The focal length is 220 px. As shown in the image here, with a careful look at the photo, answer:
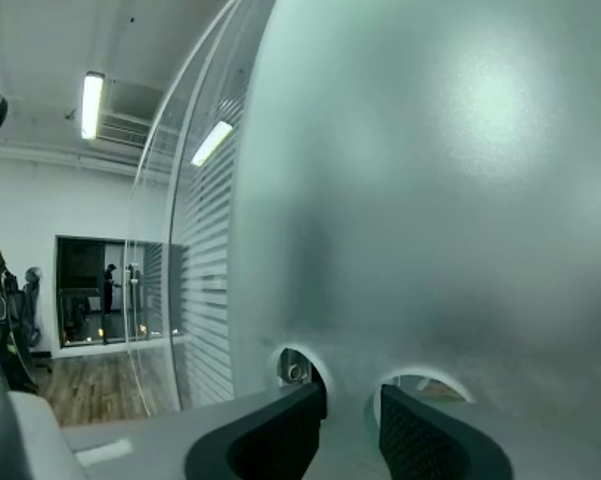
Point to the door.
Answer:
(517, 133)

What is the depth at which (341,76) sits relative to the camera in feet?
0.535

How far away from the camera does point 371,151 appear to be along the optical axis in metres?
0.135

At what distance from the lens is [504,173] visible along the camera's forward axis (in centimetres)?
8.6

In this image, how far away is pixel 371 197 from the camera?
0.424 feet

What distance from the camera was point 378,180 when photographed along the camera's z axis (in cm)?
12.8

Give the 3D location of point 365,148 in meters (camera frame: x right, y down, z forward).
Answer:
(0.039, -0.060, 0.138)

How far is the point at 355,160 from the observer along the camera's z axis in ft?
0.462

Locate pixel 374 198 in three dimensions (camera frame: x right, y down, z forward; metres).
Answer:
(0.043, -0.026, 0.128)

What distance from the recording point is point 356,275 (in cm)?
12.6

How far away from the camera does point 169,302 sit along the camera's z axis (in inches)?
20.05
